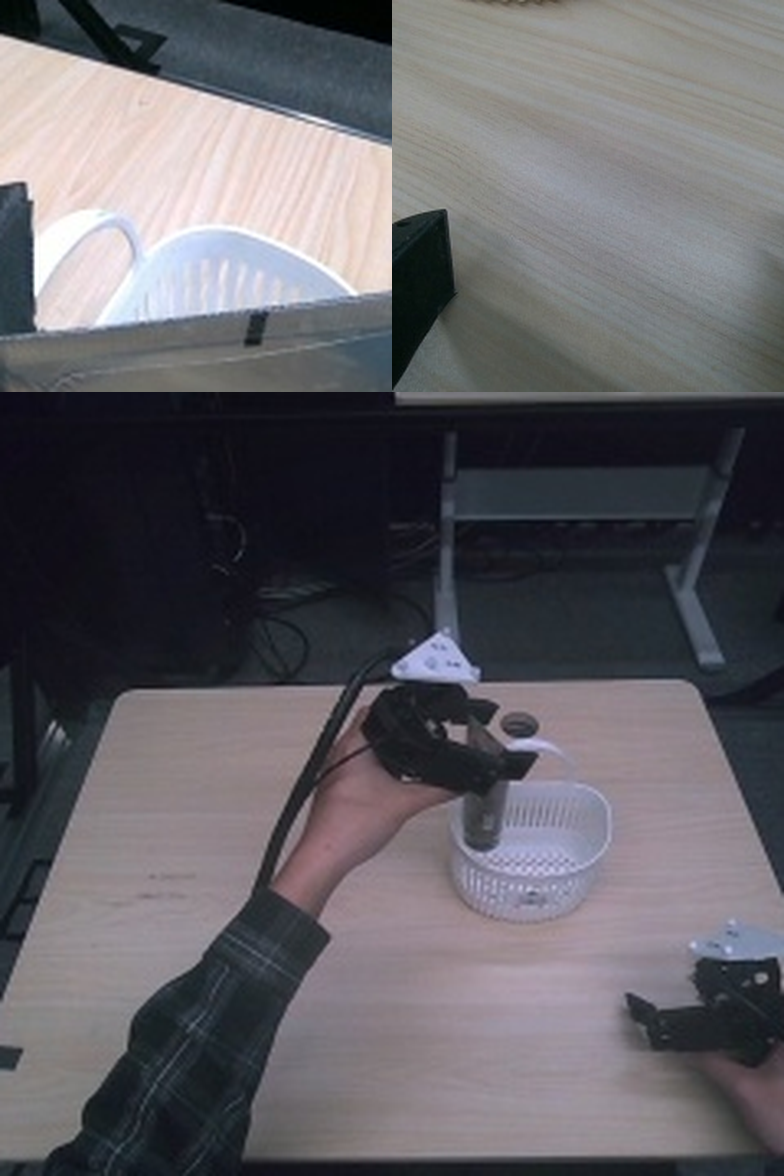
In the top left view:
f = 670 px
### How far does the camera sit from pixel (223, 254)?
28.1 cm or so.

### How far away does pixel (165, 161) sit from the point where this was shot?
Roughly 44.8 cm from the viewpoint.

### What's the camera's distance to pixel (279, 322)?
6.7 cm, roughly.

### does the camera sit more than 300 cm from pixel (193, 51)
Return a boolean.
false

### Could you estimate how far pixel (202, 343) is from the camera?
About 6.8 cm.

